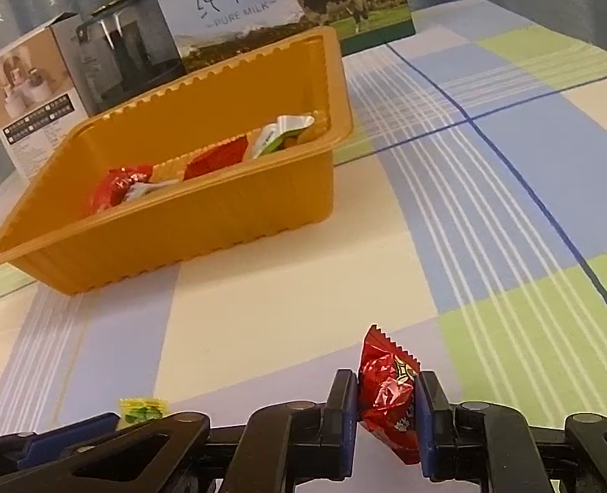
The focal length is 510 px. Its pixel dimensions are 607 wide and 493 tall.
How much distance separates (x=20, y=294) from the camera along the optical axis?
398 millimetres

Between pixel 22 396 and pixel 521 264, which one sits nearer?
pixel 521 264

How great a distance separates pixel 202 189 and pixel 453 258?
13.9cm

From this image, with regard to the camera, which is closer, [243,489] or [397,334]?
[243,489]

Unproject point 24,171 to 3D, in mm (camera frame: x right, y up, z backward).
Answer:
(-387, 102, -624)

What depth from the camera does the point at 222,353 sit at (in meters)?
0.255

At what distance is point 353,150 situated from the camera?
37.6cm

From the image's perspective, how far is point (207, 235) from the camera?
314 mm

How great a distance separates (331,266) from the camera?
0.914 ft

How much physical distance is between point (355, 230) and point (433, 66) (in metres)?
0.250

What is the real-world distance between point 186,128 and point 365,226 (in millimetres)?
236

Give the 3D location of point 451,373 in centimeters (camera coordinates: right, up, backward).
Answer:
(5.9, -5.2, -19.6)

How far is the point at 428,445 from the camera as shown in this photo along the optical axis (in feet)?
0.306

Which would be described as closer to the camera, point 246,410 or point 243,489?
point 243,489

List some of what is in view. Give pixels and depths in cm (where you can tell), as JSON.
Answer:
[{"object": "red wrapped candy", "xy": [388, 394], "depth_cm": 13.0}, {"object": "yellow candy", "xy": [144, 411]}, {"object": "orange plastic tray", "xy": [168, 240], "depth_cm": 31.3}]

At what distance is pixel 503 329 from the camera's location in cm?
20.2

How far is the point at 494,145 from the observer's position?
12.44 inches

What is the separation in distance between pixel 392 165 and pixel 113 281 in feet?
0.691
